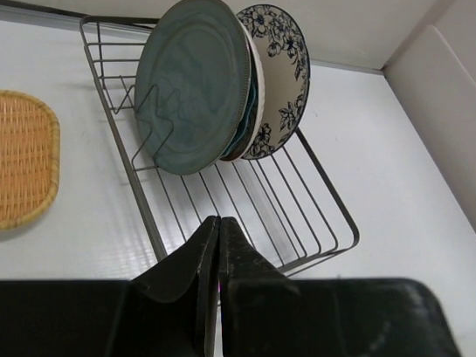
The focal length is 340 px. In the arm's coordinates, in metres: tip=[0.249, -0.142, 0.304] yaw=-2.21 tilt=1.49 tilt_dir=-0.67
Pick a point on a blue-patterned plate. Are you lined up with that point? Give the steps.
Blue-patterned plate: at (278, 36)
Going straight down, the gripper lands at: (132, 337)
Gap right in the picture ≈ 0.110 m
Gap up in the picture ≈ 0.348 m
Picture right, in the arm's axes = (cos(yaw), sin(yaw)) = (cos(-2.21), sin(-2.21)) = (-0.597, -0.803)
Picture up, in the arm's axes = (-sin(yaw), cos(yaw)) = (0.803, -0.597)
Move = gap right × picture right + gap up × picture up = 0.110 × (-0.597, -0.803) + 0.348 × (0.803, -0.597) = (0.214, -0.296) m
Goal = tip + move = (0.249, -0.142) + (0.214, -0.296) = (0.463, -0.438) m
Distance to move = √(0.214² + (-0.296)²) = 0.365 m
Lined up (within 0.02 m)? 0.365 ≥ 0.02, so no
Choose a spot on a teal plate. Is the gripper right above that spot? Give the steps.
Teal plate: at (194, 71)
Going straight down, the gripper lands at: (132, 337)
Gap right in the picture ≈ 0.012 m
Gap up in the picture ≈ 0.291 m
Picture right, in the arm's axes = (cos(yaw), sin(yaw)) = (cos(-2.21), sin(-2.21)) = (-0.597, -0.803)
Picture up, in the arm's axes = (-sin(yaw), cos(yaw)) = (0.803, -0.597)
Move = gap right × picture right + gap up × picture up = 0.012 × (-0.597, -0.803) + 0.291 × (0.803, -0.597) = (0.227, -0.183) m
Goal = tip + move = (0.249, -0.142) + (0.227, -0.183) = (0.476, -0.325) m
Distance to move = √(0.227² + (-0.183)²) = 0.292 m
Lined up (within 0.02 m)? 0.292 ≥ 0.02, so no
